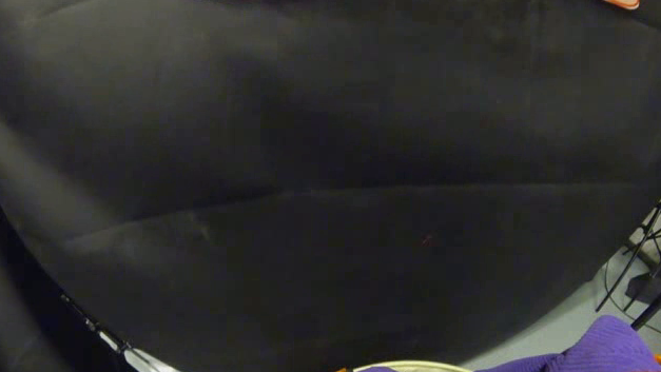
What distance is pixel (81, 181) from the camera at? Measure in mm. 368
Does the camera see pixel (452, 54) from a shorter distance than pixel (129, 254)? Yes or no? Yes
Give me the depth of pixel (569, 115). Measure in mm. 382
